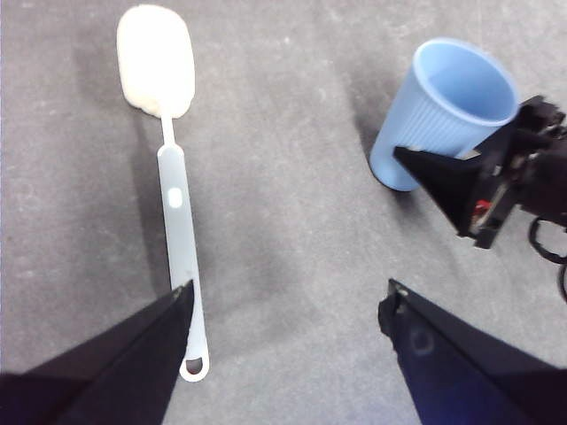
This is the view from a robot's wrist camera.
1. Is the brush at (x=176, y=222) less than 200 millimetres from where the fingers end? Yes or no?
Yes
2. How big is the gap between the gripper tips and the cup at (x=444, y=106)? Tell me briefly.
The distance separating the cup at (x=444, y=106) from the fingertips is 203 millimetres.
